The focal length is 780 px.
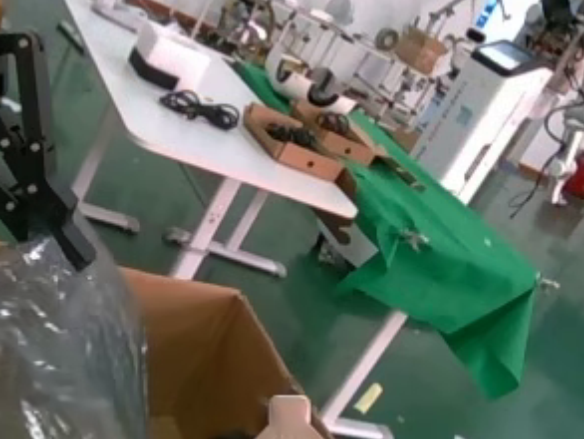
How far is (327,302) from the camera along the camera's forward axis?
324.2 cm

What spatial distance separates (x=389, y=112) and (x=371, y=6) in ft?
3.509

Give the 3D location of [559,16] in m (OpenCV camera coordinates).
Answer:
(1.144, -0.871, 3.427)

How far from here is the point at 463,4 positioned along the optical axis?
24.863 ft

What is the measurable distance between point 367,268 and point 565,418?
187.1 centimetres

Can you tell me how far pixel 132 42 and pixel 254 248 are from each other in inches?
51.96

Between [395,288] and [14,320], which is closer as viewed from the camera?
[14,320]

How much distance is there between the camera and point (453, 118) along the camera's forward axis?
11.270 feet

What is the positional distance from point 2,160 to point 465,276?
1.732 m

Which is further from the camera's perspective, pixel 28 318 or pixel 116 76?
pixel 116 76

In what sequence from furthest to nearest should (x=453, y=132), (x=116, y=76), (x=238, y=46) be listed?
1. (x=238, y=46)
2. (x=453, y=132)
3. (x=116, y=76)

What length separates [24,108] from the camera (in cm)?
38.7

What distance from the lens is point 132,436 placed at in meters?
0.363

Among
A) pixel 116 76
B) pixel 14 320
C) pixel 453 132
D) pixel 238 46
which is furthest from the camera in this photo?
pixel 238 46

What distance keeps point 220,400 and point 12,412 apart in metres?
0.420

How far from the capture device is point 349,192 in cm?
194.7

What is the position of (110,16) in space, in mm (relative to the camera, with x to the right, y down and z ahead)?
(-542, -603, 2302)

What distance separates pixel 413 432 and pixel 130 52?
1.519 m

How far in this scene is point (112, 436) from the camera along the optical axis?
1.145 ft

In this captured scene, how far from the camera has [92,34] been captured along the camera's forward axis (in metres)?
2.082

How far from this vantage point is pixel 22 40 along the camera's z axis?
0.380m

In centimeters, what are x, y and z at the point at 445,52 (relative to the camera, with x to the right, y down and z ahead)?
(127.5, -139.4, 663.5)

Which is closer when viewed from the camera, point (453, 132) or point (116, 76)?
point (116, 76)
